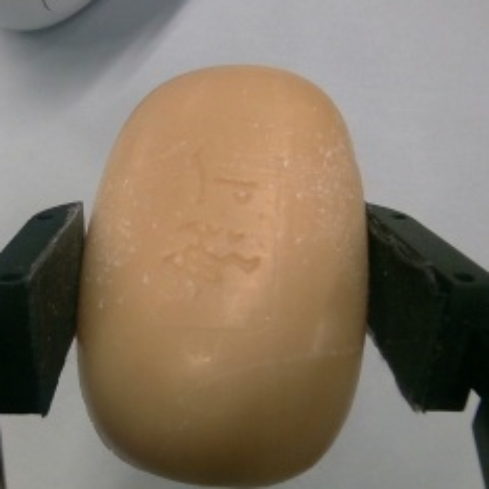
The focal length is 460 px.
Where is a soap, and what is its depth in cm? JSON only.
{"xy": [222, 314], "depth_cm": 7.7}
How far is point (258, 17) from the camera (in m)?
0.224
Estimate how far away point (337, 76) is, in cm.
21.3
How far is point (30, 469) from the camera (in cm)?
18.0
